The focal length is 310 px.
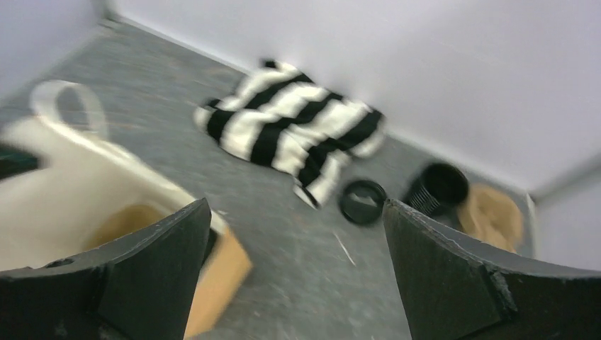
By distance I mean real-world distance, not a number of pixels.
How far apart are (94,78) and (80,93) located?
50 mm

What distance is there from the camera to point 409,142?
28.68 inches

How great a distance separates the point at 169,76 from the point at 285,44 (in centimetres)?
28.0

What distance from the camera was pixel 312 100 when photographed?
0.659 m

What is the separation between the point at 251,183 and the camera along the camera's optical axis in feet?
1.966

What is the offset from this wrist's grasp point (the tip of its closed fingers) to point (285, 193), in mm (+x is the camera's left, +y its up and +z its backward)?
(24, -26, -450)

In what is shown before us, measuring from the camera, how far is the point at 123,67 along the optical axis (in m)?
0.707

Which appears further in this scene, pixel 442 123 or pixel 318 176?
pixel 442 123

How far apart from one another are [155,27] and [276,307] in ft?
2.450

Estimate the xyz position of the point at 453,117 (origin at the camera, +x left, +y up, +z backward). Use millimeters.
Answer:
(-338, 116, -665)

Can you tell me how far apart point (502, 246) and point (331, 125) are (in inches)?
14.96

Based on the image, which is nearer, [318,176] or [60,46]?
[318,176]

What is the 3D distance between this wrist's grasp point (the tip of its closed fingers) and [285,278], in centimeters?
40.0

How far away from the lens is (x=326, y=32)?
635 millimetres

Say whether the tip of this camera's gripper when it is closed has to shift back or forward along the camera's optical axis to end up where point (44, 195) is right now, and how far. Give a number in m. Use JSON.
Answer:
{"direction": "forward", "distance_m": 0.169}

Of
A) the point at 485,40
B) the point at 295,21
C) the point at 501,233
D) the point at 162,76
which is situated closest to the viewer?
the point at 485,40

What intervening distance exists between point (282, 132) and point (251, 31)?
0.270m

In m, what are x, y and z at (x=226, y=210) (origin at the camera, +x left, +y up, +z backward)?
(0.133, -0.073, -0.561)

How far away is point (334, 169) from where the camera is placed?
1.996 feet

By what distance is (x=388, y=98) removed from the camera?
2.274 ft

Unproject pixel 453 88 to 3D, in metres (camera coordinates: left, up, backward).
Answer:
(-0.313, 0.166, -0.616)

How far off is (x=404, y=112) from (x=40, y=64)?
2.713ft

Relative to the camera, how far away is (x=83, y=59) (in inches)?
27.50

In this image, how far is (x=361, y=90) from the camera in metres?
0.706

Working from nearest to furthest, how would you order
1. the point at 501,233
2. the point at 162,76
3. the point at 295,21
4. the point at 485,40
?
1. the point at 485,40
2. the point at 501,233
3. the point at 295,21
4. the point at 162,76

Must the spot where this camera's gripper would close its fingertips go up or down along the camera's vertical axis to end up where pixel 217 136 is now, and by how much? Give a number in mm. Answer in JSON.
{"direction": "up", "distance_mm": 86}

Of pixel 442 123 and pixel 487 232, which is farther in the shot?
pixel 442 123
